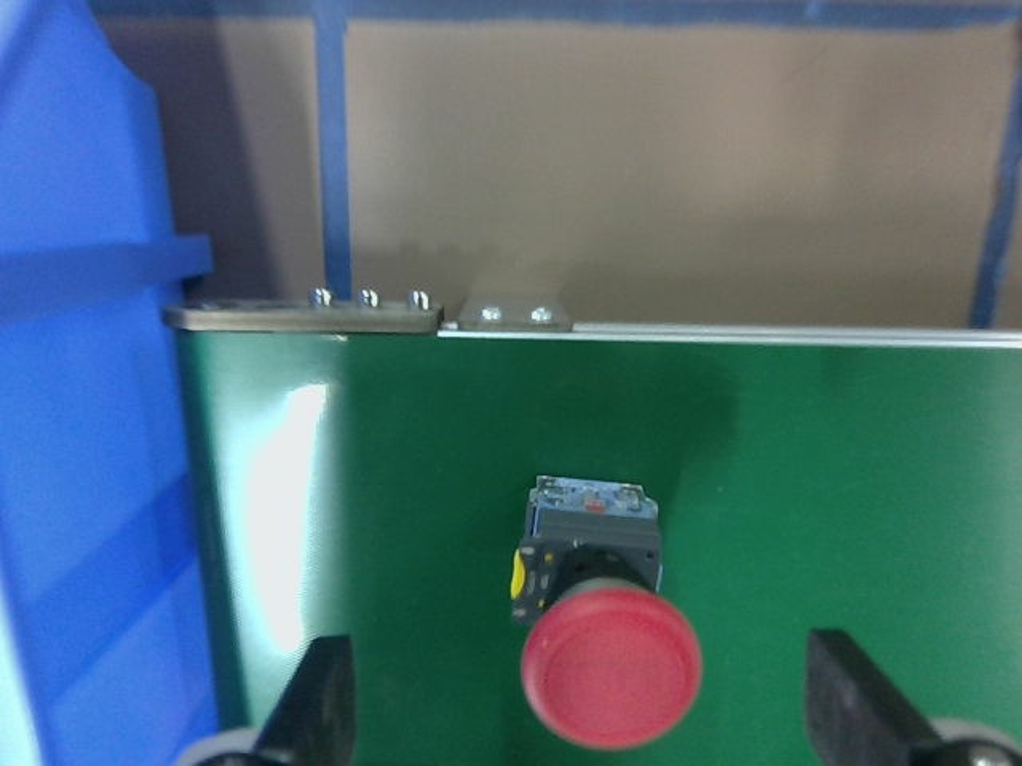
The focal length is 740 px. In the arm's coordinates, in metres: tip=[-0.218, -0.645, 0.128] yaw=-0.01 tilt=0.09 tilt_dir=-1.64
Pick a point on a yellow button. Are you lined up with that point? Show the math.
Yellow button: pixel (519, 565)
Spot straight below the gripper: (570, 629)
Offset right in the image ≈ -0.012 m
Offset up in the image ≈ -0.001 m
Image right, in the arm's axes = (cos(yaw), sin(yaw)) = (cos(-0.01), sin(-0.01)) = (1.000, -0.010)
Image up, in the arm's axes = (-sin(yaw), cos(yaw)) = (0.010, 1.000)
Move = offset right × image right + offset up × image up = -0.012 × (1.000, -0.010) + (-0.001) × (0.010, 1.000) = (-0.012, -0.001) m
New position = tip + move = (-0.218, -0.645) + (-0.012, -0.001) = (-0.230, -0.646) m
Length of the move = √((-0.012)² + (-0.001)²) = 0.012 m
Lined up (within 0.02 m)? 0.012 < 0.02, so yes
